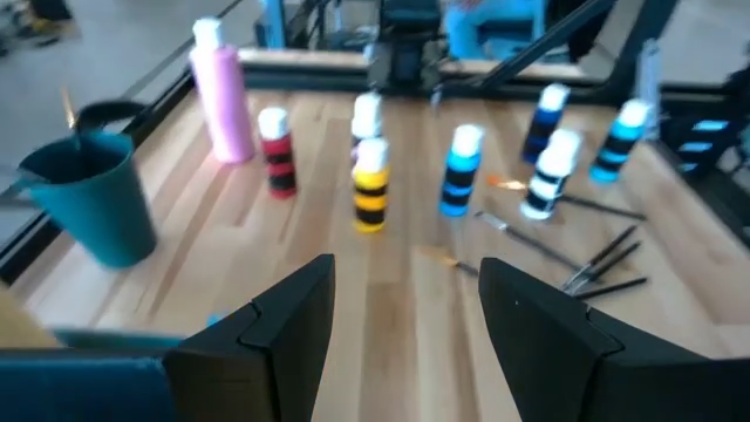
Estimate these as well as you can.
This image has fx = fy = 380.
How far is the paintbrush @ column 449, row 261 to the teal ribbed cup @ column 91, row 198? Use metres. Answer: Close to 0.311 m.
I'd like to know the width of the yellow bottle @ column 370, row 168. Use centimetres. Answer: Close to 3.2 cm.
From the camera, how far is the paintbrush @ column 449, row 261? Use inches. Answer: Roughly 14.8 in.
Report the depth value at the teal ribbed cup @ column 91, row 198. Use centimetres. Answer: Roughly 29.4 cm from the viewpoint.
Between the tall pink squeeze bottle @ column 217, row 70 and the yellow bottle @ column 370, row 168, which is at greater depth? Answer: The tall pink squeeze bottle lies farther out.
